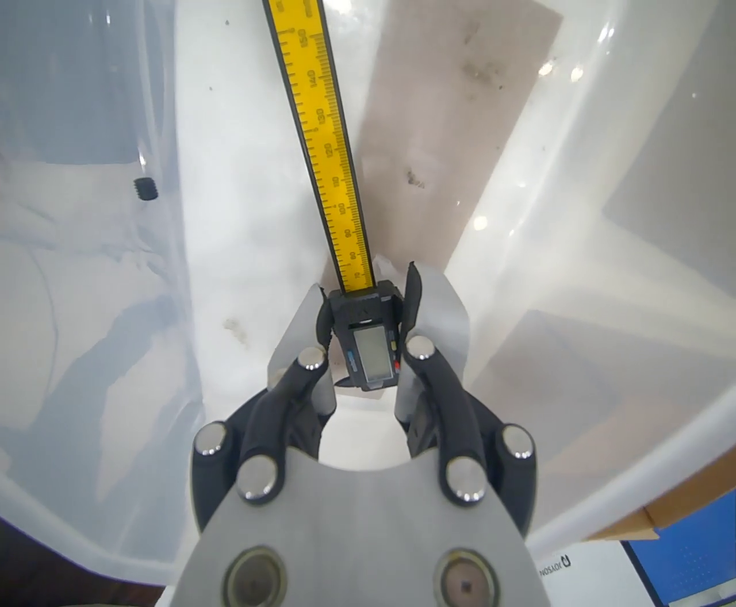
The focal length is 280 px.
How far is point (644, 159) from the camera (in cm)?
11.0
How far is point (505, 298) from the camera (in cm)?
15.3
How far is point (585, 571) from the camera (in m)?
1.777
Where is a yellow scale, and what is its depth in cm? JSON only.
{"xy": [297, 24], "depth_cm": 7.0}
